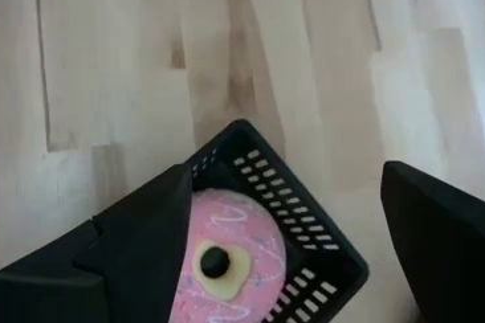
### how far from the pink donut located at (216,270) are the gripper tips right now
0.159 m.

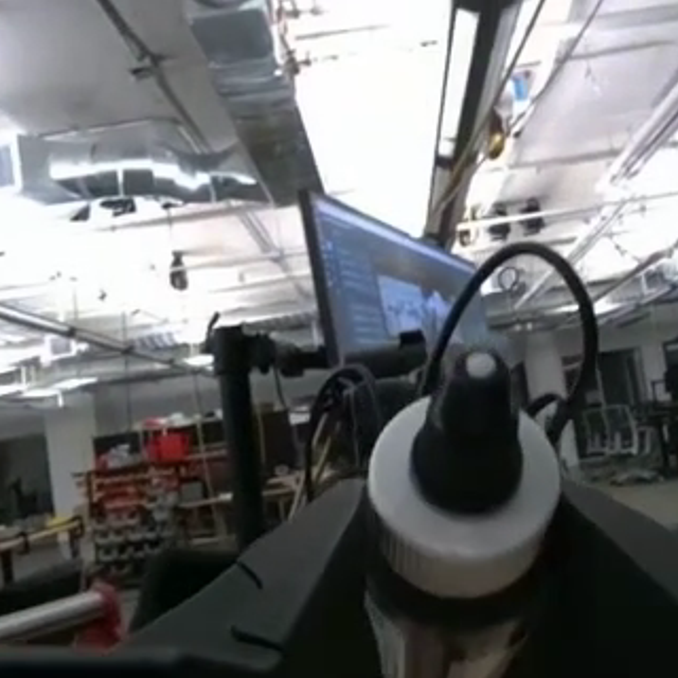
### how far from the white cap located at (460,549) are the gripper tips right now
0.014 m.

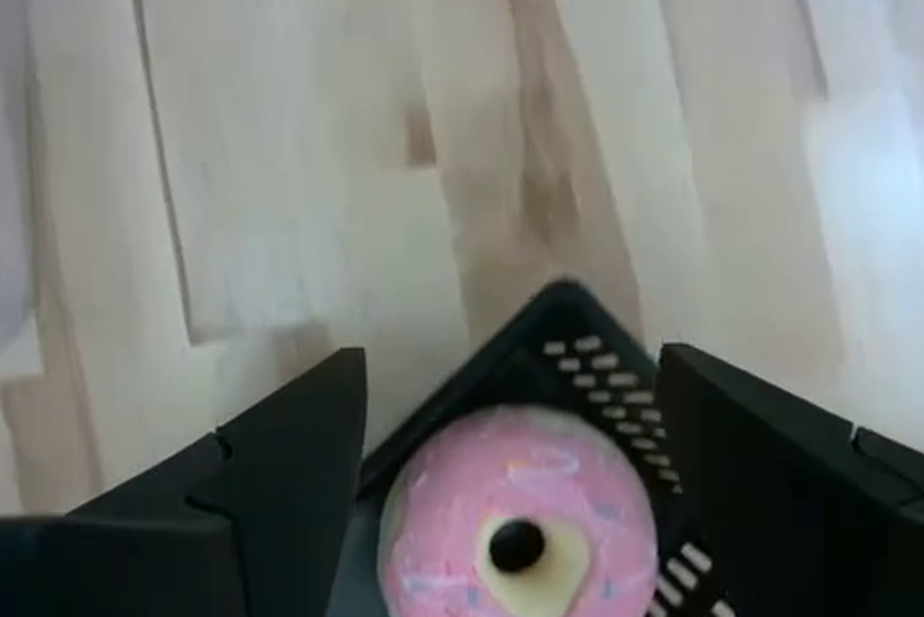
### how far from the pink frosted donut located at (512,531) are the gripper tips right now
0.104 m.

